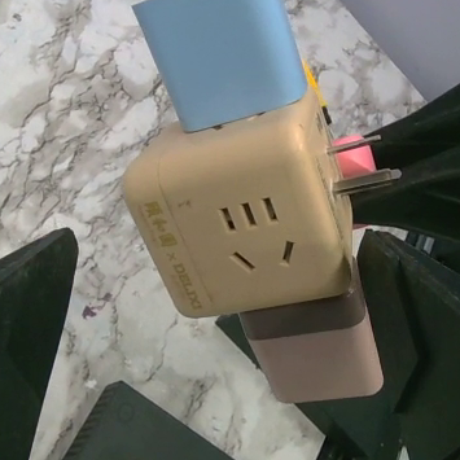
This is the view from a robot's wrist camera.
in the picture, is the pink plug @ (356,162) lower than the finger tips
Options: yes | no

no

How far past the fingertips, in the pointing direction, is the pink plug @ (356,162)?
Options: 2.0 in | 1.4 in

2.0 in

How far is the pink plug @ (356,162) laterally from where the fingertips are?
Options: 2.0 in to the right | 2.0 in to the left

2.0 in to the right

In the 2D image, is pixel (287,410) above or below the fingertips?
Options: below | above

below

